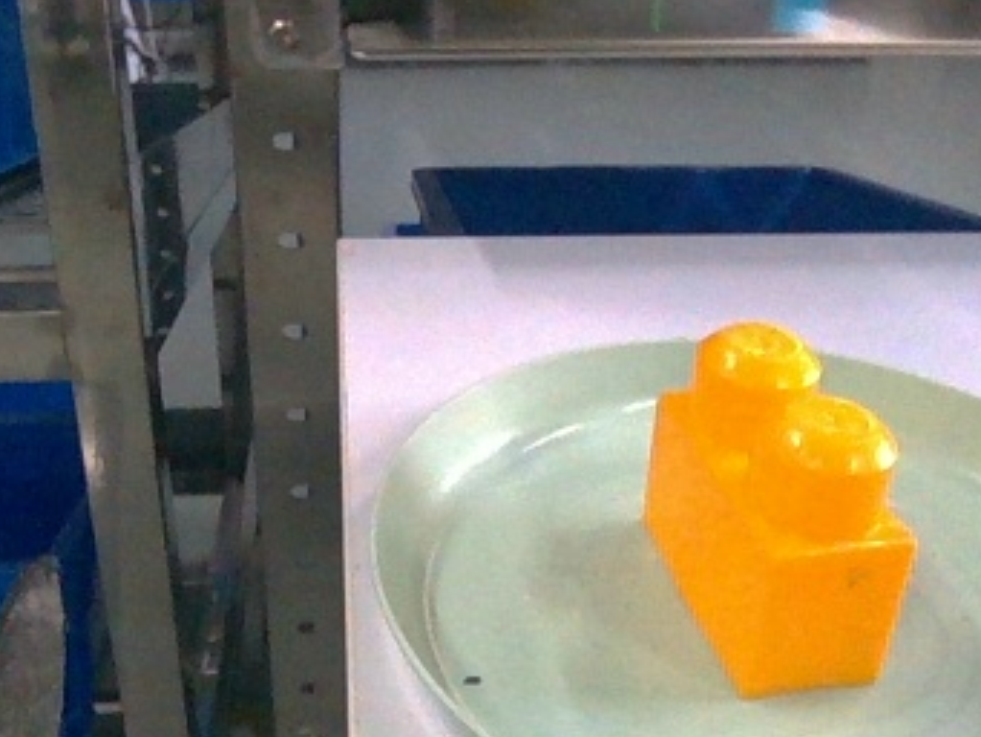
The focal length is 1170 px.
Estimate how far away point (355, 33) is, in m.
0.42
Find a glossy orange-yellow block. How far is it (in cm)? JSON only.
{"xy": [783, 542], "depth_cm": 22.0}
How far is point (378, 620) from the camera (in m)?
0.26
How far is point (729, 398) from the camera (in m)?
0.24
